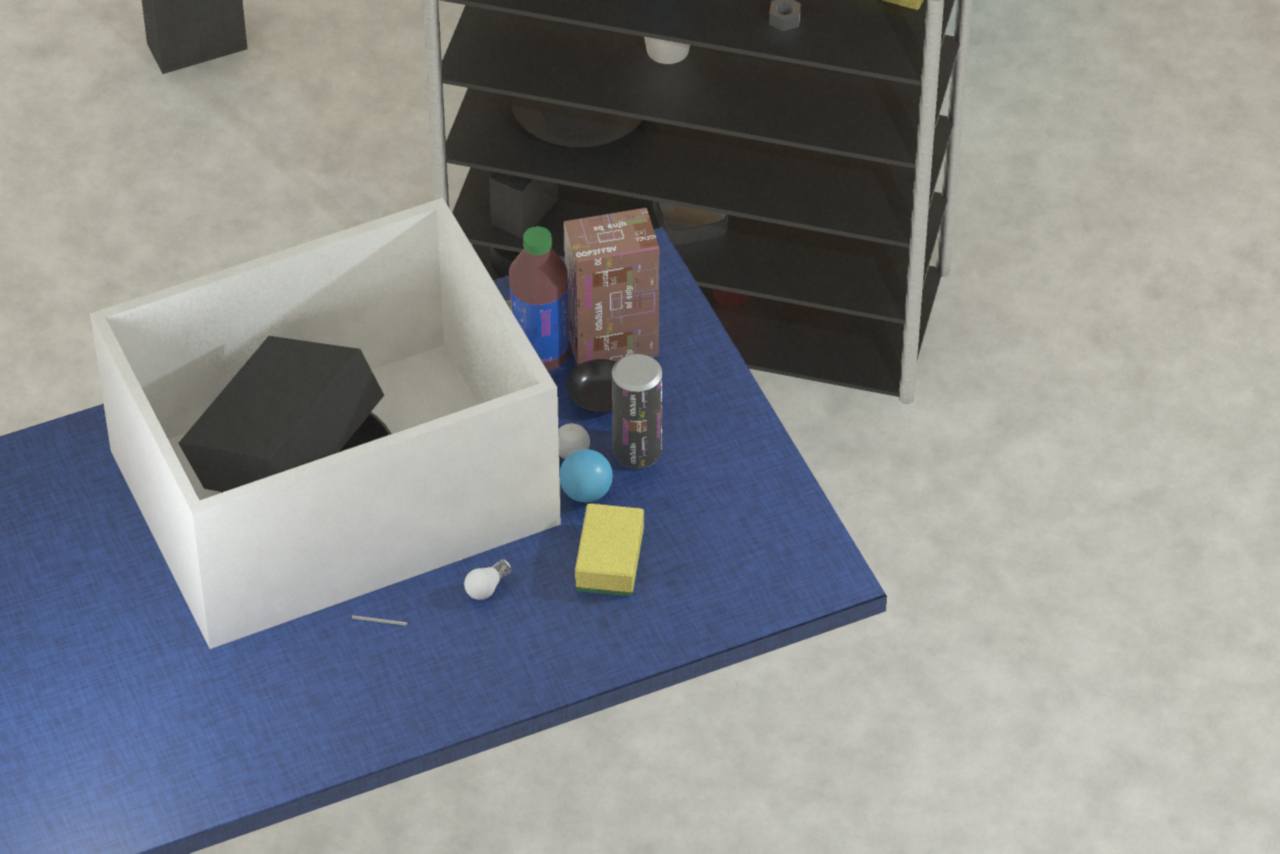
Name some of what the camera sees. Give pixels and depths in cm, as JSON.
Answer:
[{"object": "can", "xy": [637, 411], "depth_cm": 433.4}, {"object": "sponge", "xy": [609, 550], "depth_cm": 428.8}]

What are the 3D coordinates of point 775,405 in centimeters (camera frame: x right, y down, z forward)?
(18.9, -3.0, 568.5)

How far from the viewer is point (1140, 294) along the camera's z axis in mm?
5822

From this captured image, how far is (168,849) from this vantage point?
4092 mm

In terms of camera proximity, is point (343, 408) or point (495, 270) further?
point (495, 270)

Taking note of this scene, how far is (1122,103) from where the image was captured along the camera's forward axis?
607.8 centimetres

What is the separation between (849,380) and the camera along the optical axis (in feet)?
18.716

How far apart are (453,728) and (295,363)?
0.427m

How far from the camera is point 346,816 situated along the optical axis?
5224 millimetres

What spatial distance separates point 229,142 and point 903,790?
4.959ft

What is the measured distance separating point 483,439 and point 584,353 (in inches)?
12.46

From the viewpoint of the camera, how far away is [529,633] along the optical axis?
4261 millimetres

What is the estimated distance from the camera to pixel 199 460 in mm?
4260

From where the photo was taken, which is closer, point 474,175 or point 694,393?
point 694,393

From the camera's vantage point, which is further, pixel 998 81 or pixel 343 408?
pixel 998 81

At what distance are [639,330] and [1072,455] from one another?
4.265 feet

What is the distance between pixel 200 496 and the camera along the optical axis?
14.372ft

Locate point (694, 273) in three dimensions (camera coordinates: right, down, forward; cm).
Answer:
(7.5, -21.2, 563.3)
